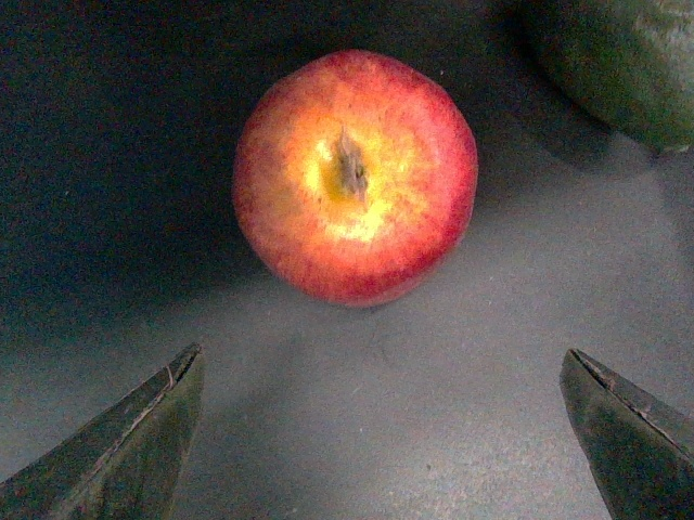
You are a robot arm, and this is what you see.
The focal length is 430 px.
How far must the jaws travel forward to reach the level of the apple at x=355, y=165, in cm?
Counting only the direction the gripper points, the apple at x=355, y=165 is ahead of the jaw tips by 2.9 cm.
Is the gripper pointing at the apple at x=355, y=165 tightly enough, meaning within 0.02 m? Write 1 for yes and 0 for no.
0
